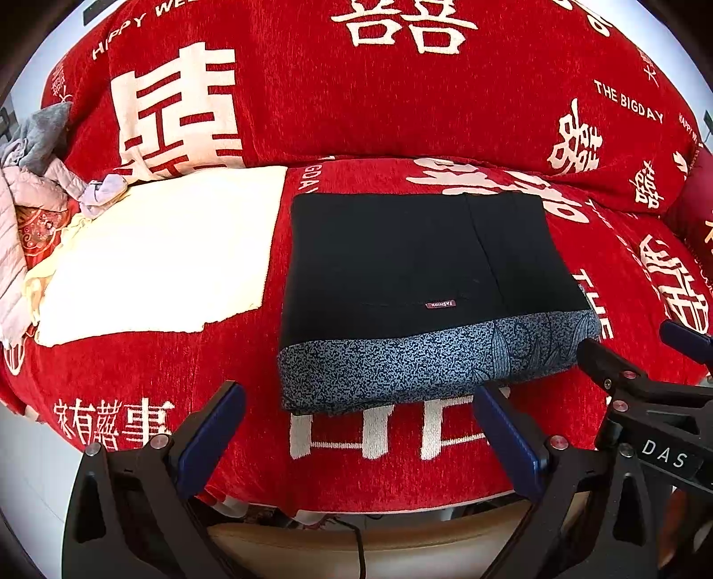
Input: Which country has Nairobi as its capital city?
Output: Kenya
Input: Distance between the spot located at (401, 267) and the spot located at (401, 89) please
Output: 36.3 cm.
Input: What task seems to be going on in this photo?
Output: The grippers seem to be being used to fold laundry.
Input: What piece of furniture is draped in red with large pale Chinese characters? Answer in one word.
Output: Sofa
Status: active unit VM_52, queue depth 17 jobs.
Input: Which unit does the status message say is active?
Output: VM_52
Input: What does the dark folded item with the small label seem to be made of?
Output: It seems to be made of fabric.
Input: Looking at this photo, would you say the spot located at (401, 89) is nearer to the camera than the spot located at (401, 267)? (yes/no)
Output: No.
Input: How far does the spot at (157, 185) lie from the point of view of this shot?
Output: 41.6 cm.
